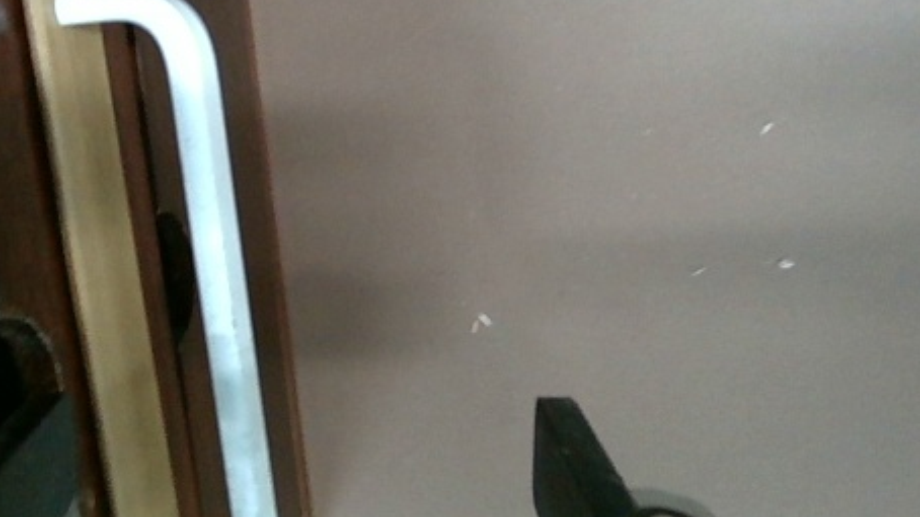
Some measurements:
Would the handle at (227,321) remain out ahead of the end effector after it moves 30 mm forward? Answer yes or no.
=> No.
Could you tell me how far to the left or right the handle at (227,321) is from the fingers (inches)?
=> 0.7 in left.
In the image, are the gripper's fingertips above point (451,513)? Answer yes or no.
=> Yes.
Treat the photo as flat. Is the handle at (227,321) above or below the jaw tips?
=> Above.
